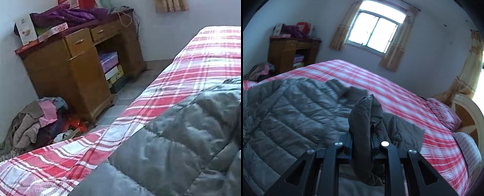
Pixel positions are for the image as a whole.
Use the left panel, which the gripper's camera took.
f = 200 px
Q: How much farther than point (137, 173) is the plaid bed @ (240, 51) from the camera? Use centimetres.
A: About 40.2 centimetres.
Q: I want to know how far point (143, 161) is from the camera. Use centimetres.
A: The camera is 22.8 centimetres from point (143, 161).
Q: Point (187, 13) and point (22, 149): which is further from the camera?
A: Point (187, 13) sits farther back.
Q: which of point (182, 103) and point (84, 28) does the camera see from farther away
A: Point (84, 28) is further.
